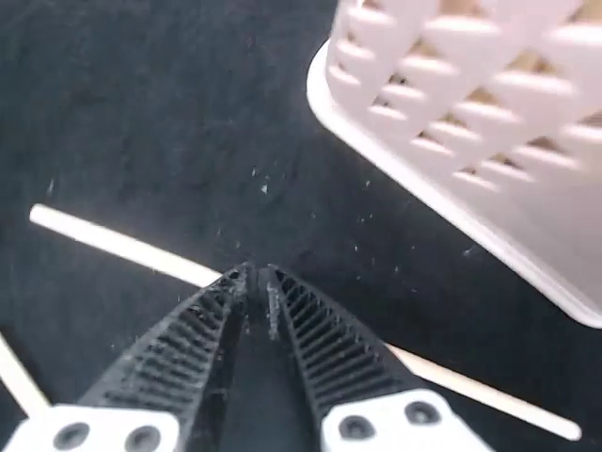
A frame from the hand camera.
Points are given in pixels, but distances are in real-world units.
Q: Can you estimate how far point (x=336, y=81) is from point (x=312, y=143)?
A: 2.4 cm
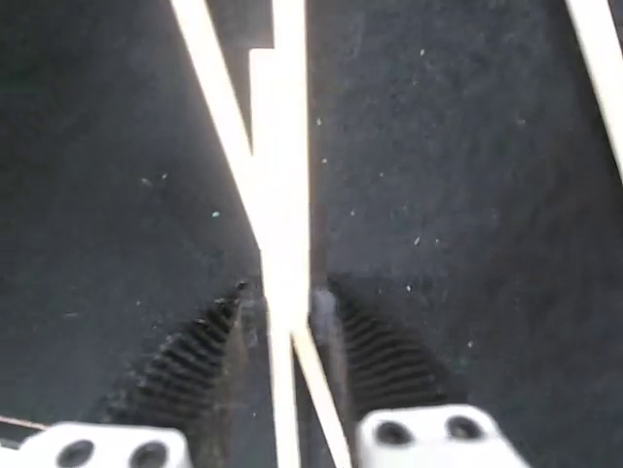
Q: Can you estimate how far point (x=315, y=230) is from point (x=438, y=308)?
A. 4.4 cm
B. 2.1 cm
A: A
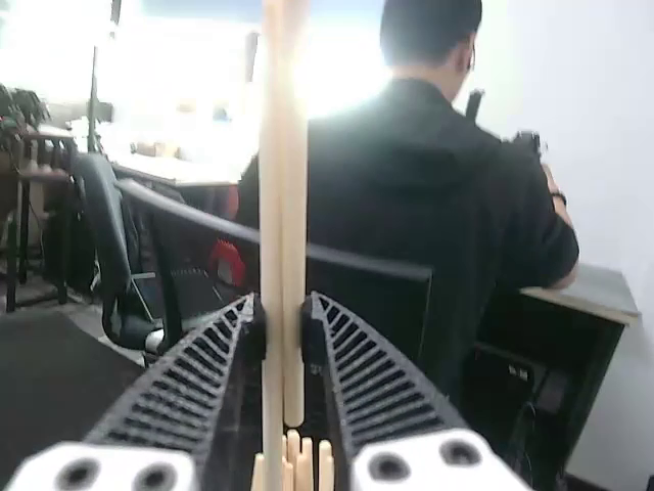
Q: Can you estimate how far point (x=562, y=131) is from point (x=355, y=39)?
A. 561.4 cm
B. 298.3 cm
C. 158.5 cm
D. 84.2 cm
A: D
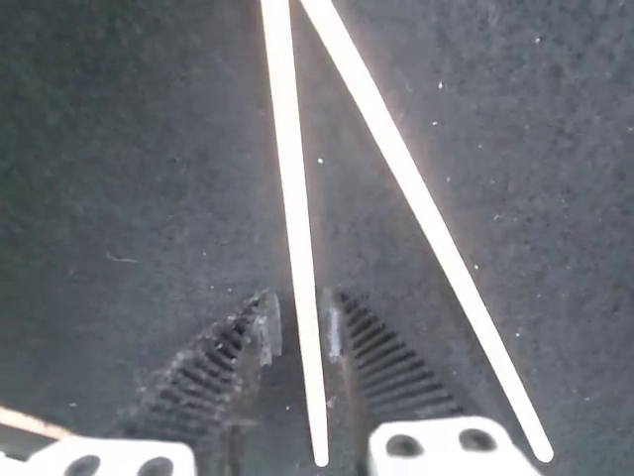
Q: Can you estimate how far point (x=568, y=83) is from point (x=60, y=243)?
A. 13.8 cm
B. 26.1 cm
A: A
